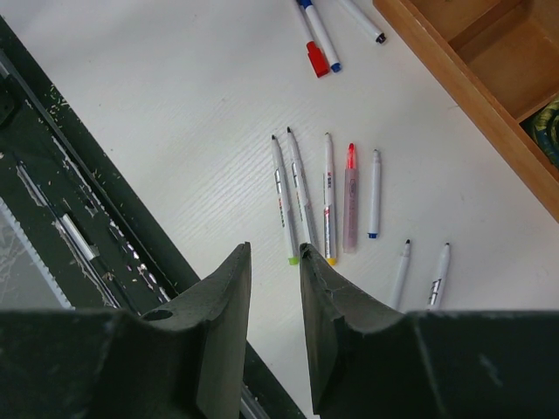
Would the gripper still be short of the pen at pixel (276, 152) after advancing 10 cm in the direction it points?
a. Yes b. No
a
